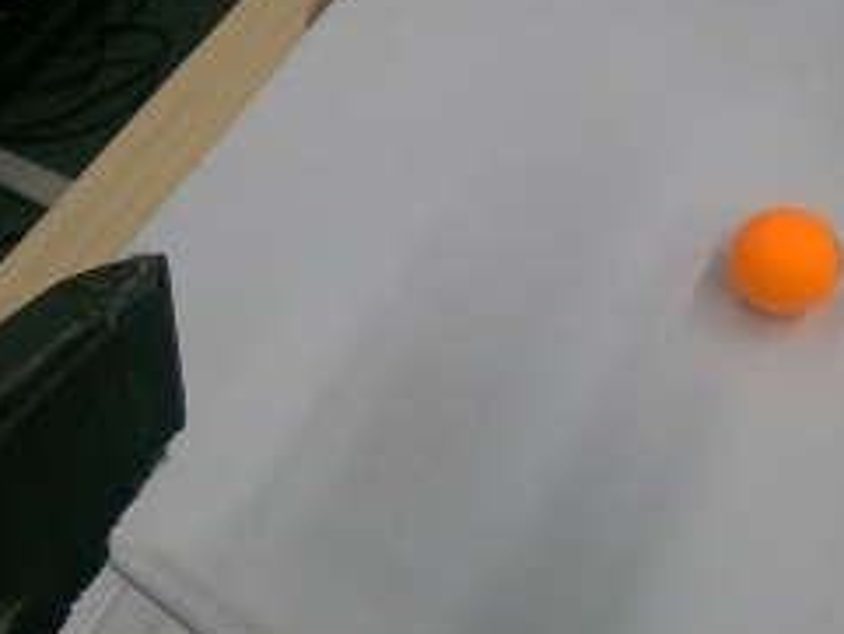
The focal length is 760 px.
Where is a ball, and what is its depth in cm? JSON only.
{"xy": [782, 260], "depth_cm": 27.5}
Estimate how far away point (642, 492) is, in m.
0.277
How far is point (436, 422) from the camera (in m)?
0.310
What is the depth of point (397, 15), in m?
0.463
